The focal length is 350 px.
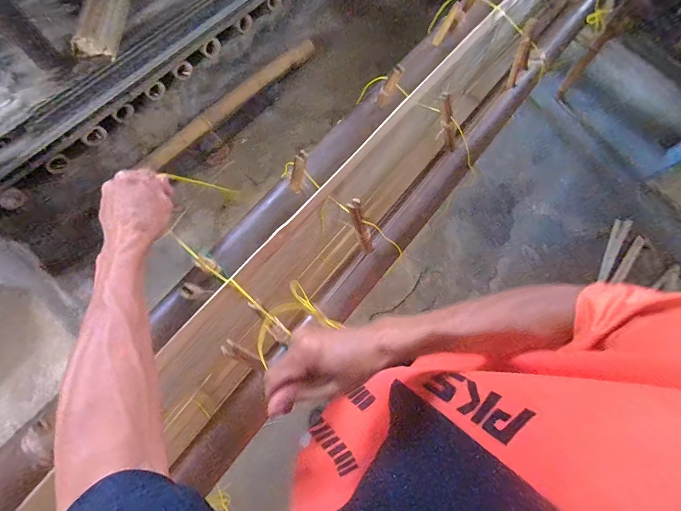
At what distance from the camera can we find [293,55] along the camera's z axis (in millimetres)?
1394

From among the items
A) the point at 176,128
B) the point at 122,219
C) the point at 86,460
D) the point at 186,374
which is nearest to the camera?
the point at 86,460

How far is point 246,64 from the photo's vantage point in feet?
4.49

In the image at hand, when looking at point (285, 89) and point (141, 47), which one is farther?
point (285, 89)

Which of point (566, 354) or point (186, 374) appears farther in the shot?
point (186, 374)

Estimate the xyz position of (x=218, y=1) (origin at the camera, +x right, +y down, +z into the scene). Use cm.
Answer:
(-41.1, -85.0, 113.7)

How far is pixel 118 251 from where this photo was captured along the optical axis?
313 millimetres

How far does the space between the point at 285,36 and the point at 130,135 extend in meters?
0.72

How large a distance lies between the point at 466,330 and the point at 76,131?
1.32 metres

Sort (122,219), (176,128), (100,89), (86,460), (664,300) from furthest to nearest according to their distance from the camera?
(176,128), (100,89), (122,219), (664,300), (86,460)

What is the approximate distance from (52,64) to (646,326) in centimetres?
138.1

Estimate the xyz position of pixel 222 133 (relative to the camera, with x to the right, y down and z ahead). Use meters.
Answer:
(-0.452, -0.467, 1.315)

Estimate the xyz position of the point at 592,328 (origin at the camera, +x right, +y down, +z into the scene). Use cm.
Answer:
(20.5, 5.9, 29.7)

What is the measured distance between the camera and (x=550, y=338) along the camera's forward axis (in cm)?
31.5

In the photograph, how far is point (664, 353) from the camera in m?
0.25

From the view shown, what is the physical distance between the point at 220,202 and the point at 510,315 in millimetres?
1239

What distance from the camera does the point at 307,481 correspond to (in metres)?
0.39

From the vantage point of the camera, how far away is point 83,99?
1058mm

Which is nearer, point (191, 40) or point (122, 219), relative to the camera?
point (122, 219)

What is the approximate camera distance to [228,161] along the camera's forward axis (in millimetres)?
1358

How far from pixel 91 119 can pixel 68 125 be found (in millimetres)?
73

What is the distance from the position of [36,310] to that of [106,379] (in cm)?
109.3

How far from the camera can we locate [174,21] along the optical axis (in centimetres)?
112.6
